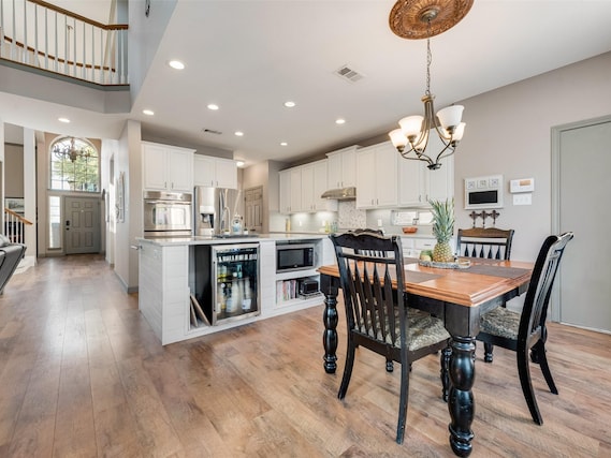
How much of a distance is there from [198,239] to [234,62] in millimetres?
1749

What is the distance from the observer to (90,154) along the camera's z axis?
31.4ft

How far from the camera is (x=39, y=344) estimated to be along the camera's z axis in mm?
2436

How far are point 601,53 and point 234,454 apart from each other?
4266mm

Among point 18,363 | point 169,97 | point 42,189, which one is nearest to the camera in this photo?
point 18,363

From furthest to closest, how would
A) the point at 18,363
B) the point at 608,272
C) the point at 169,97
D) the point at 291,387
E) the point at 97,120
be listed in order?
the point at 97,120, the point at 169,97, the point at 608,272, the point at 18,363, the point at 291,387

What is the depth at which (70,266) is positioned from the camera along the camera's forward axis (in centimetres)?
677

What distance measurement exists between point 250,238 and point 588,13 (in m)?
3.30

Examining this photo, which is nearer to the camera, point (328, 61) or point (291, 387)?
point (291, 387)

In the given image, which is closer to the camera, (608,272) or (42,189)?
(608,272)

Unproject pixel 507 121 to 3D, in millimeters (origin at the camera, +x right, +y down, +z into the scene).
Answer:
(2312, -1228, 3158)

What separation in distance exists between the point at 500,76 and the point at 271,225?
510 centimetres

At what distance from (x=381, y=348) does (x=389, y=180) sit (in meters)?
3.41

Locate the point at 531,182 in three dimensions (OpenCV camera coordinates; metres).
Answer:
(2.43, -0.50, 2.97)

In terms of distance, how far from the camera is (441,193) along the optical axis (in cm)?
375

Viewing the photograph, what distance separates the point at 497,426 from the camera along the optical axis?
1.42 meters

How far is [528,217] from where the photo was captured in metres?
3.01

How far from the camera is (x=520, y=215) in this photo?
10.1ft

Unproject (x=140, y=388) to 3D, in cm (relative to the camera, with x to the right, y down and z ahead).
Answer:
(-105, 102, 178)

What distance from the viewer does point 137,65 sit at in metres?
3.39

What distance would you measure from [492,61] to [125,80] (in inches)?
193

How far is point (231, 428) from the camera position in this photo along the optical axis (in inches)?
56.4

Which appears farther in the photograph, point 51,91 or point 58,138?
point 58,138
